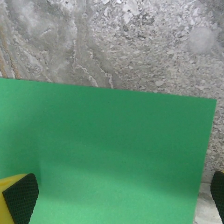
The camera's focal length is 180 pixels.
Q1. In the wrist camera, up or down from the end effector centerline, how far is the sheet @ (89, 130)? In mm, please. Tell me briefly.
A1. Around 24 mm up, I think.

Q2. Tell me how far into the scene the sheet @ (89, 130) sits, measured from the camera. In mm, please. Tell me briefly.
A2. Approximately 93 mm.

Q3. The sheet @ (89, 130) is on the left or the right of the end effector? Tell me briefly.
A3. The sheet @ (89, 130)? left.

